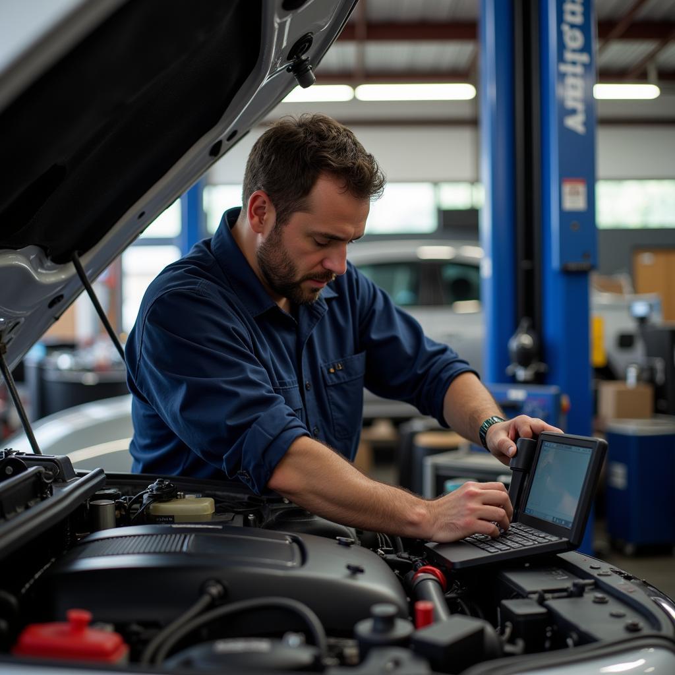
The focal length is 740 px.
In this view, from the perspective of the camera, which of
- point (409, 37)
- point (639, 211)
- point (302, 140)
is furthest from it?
point (639, 211)

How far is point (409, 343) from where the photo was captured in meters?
1.85

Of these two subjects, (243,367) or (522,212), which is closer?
(243,367)

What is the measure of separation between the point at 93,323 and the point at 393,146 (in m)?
5.15

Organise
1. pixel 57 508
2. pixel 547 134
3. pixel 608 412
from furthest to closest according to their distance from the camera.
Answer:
1. pixel 608 412
2. pixel 547 134
3. pixel 57 508

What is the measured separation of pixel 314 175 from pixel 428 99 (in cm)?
957

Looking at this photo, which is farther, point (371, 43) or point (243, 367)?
point (371, 43)

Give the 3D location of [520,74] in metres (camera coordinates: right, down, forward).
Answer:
(0.86, -1.23, 3.45)

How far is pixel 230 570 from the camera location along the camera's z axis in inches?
34.5

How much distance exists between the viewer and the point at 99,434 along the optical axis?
2.46m

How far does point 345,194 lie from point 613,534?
3109 mm

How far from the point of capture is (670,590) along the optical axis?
10.4 feet

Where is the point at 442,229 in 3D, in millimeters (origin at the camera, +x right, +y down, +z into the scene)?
(1561, -1600, 10961)

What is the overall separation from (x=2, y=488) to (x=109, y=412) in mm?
1780

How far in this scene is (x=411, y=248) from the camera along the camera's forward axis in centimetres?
596

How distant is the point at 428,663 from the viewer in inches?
29.5

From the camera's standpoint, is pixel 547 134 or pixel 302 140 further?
pixel 547 134

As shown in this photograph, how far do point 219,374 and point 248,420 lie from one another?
121 mm

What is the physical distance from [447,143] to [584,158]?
8.42 meters

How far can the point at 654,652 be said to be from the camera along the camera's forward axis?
0.81m

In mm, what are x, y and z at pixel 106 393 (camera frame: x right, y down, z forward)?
(-1541, 371, 4922)

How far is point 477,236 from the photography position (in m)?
11.6

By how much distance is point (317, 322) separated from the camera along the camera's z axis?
5.58 ft
